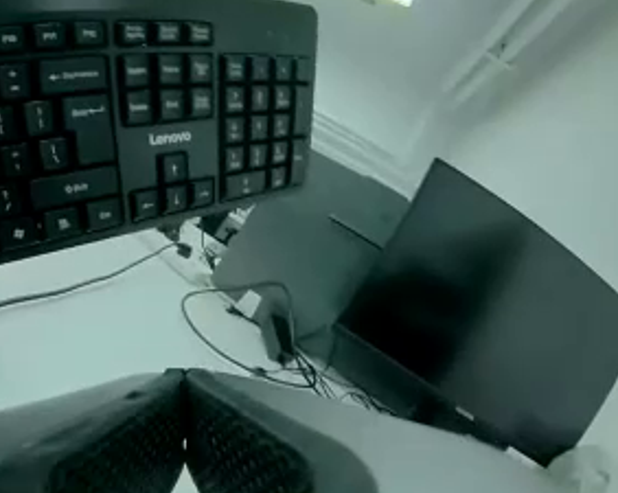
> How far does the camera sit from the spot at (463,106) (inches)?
131.9 in.
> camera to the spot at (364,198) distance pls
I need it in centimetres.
91.1 cm.
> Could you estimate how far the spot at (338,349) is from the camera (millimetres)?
719 mm.
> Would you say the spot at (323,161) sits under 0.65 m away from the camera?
Nope.
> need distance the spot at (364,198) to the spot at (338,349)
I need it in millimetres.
399 mm.
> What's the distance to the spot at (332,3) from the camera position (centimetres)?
299.3 cm.
